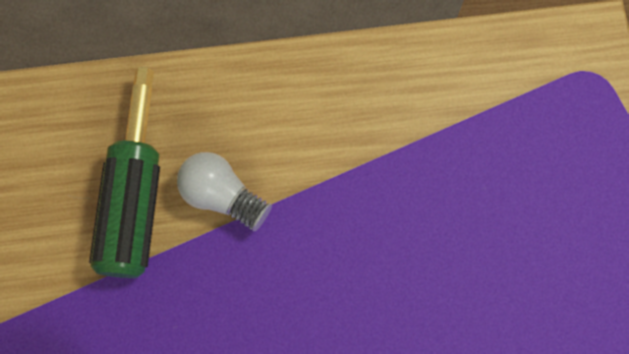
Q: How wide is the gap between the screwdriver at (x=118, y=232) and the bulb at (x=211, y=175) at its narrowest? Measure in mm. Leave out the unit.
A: 9
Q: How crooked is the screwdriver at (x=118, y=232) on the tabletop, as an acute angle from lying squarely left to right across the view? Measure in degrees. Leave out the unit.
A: 86
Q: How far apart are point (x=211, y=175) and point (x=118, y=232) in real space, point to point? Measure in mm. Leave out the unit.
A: 53
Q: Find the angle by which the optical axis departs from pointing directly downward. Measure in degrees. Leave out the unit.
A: 14
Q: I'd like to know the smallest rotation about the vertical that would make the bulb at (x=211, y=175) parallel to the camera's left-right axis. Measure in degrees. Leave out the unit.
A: 33
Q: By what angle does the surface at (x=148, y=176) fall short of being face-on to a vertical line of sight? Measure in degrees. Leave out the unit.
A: 52
